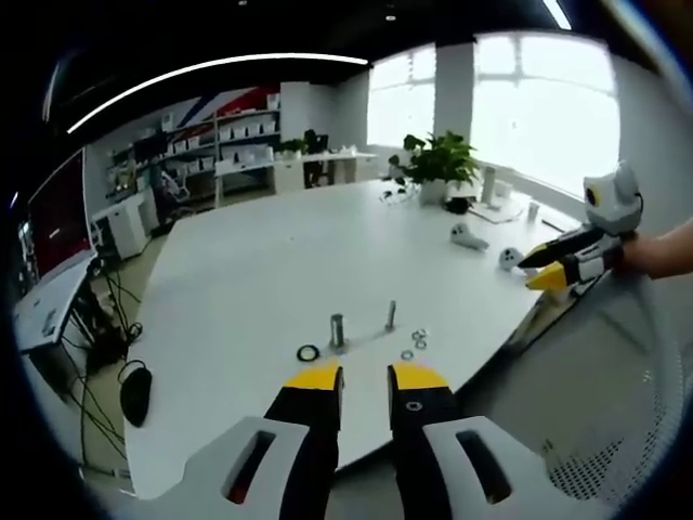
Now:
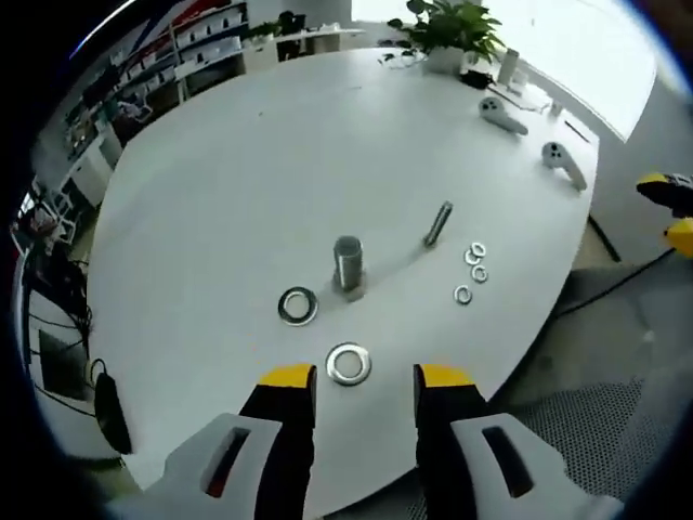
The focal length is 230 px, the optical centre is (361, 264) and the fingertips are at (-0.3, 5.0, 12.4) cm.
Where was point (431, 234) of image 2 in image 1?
[388, 321]
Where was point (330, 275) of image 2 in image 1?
[329, 341]
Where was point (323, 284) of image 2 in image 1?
[324, 345]
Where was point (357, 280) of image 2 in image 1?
[343, 339]
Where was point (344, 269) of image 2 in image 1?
[336, 331]
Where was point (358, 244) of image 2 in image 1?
[343, 316]
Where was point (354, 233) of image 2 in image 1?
[342, 312]
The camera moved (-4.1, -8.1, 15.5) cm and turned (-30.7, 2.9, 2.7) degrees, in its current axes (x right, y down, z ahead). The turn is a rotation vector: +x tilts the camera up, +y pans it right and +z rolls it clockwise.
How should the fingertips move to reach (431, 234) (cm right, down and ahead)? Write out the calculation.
Same point in image 1: (388, 321)
Lens distortion: small
With the camera's turn undone = (388, 321) rotated by (30.7, -2.9, -2.7) degrees = (376, 194)
Disparity in x = 376 - 431 = -55 px
Pixels from centre = 376 - 361 = 15 px
Depth = (focal length · move right - pixels from centre · move ahead) / disparity = (230 · (-4.1) - 15 · 15.5) / (-55) = (-943 - 232.5) / (-55) = -1175.5 / (-55) = 21.4 cm
Right of the camera ≈ 6.8 cm
Down from the camera ≈ -2.9 cm
Offset = (right, down, depth) - fingertips = (6.8, -2.9, 21.4) - (-0.3, 5.0, 12.4) = (7.1, -7.9, 9.0) cm
Would closing now pinch that exact spot? no
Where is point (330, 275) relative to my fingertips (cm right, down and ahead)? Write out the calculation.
Same point in image 1: (329, 341)
Lens distortion: too large to triangulate
Depth ≈ 21.2 cm
Right of the camera = (x - centre x) · depth / focal length = (330 - 361) · 21.2 / 230 = -2.9 cm
Down from the camera = (y - centre y) · depth / focal length = (275 - 264) · 21.2 / 230 = 1.0 cm
Offset = (right, down, depth) - fingertips = (-2.9, 1.0, 21.2) - (-0.3, 5.0, 12.4) = (-2.6, -4.0, 8.8) cm
Would closing now pinch that exact spot? no
